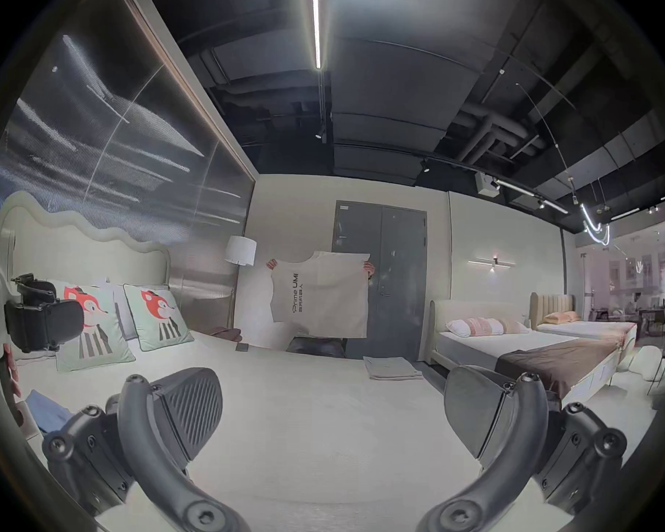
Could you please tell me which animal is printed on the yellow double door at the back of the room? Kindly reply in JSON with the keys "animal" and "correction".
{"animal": null, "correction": "The double door at the back is grey rather than yellow, and no animal is visible on it."}

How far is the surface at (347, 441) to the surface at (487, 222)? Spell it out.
thirteen feet

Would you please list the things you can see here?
I can see beds, pillows, a white lamp, a shirt being held up, a folded cloth, a double door, ceiling lights, pipes and black gripper parts.

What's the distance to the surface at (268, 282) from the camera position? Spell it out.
ten feet

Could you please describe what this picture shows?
A wide-angle view across a white bed in a showroom-like space shows a person holding up a light-coloured shirt with printed text, with black gripper jaws in the foreground and more beds to the right.

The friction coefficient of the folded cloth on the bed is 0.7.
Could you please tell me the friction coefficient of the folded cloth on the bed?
The friction coefficient of the folded cloth is 0.7.

